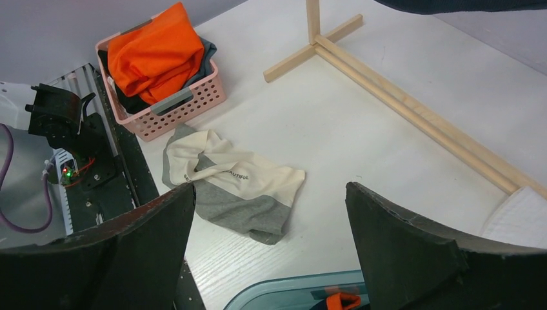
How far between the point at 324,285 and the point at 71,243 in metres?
0.30

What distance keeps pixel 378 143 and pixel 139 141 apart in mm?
474

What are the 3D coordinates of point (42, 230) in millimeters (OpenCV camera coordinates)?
(-420, 137, 507)

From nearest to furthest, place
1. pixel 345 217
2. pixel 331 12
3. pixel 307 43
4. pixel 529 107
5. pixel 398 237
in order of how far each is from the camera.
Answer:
1. pixel 398 237
2. pixel 345 217
3. pixel 529 107
4. pixel 307 43
5. pixel 331 12

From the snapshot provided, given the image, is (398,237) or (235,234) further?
(235,234)

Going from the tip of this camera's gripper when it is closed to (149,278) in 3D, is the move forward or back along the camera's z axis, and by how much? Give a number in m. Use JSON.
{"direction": "back", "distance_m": 0.055}

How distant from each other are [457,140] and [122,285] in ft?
1.62

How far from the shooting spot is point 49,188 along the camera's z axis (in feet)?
1.82

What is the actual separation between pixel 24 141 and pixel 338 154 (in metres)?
0.70

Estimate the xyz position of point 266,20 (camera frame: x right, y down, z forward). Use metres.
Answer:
(-0.015, -0.349, 0.719)

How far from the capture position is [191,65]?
551mm

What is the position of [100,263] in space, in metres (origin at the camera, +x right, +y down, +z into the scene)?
(-0.042, 0.026, 0.068)

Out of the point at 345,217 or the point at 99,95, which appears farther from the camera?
the point at 99,95

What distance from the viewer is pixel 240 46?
68.3cm

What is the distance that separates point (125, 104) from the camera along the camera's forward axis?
555 mm

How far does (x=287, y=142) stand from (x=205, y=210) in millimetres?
190

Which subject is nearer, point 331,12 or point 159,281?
point 159,281

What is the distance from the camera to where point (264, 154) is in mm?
517

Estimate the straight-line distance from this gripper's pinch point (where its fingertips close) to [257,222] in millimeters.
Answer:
289

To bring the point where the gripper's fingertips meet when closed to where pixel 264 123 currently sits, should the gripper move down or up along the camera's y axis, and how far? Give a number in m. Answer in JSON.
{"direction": "up", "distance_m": 0.082}

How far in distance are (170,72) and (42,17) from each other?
380 mm

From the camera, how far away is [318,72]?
1.957ft

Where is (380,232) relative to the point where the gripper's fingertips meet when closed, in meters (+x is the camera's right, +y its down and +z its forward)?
(0.042, 0.011, -0.047)

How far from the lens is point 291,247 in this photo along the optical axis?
1.389 feet

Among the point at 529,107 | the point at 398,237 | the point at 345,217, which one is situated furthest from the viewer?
the point at 529,107

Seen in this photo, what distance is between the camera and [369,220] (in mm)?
113

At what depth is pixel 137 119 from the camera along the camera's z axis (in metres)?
0.51
